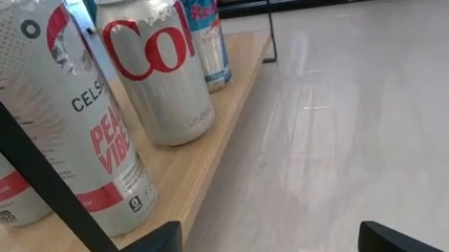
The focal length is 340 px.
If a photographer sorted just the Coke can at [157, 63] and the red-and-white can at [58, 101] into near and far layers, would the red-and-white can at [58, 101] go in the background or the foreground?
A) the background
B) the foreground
B
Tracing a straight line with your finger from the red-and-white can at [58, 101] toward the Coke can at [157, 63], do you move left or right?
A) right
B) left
A
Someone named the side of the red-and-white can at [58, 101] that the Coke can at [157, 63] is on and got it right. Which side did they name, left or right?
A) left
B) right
B
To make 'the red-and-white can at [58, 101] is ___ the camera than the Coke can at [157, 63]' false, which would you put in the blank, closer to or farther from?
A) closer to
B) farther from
B
